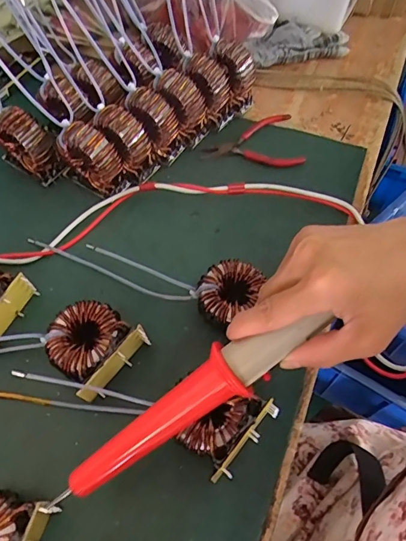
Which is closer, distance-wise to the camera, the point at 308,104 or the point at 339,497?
the point at 339,497

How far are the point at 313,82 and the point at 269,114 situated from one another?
2.79 inches

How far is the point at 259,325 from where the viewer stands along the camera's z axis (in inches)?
10.70

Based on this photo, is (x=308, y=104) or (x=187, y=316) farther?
(x=308, y=104)

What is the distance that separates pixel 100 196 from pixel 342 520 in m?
0.40

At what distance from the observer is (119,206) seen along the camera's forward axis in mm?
473

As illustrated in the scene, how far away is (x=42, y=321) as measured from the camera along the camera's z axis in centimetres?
42.8

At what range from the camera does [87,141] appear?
0.44m

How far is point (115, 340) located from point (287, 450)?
6.90 inches

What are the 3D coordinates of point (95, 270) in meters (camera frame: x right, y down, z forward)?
(-0.111, 0.000, 0.443)

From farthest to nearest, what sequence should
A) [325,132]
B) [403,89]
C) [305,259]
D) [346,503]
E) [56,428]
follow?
[403,89], [325,132], [346,503], [56,428], [305,259]

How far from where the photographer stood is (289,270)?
254mm

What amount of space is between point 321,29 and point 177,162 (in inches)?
10.42

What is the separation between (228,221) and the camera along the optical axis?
1.558ft

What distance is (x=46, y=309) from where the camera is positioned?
431 mm

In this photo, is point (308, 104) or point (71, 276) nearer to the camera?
point (71, 276)

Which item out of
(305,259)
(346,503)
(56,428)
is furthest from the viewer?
(346,503)

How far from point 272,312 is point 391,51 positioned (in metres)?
0.46

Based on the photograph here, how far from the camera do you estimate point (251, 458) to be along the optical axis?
35.6 cm

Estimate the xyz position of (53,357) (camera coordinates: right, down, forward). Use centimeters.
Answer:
(-12.9, 7.5, 37.0)

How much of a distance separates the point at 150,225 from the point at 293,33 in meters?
0.32

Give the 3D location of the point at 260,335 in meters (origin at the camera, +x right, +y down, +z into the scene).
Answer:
(0.038, 0.042, 0.277)

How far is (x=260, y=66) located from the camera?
55.7 cm
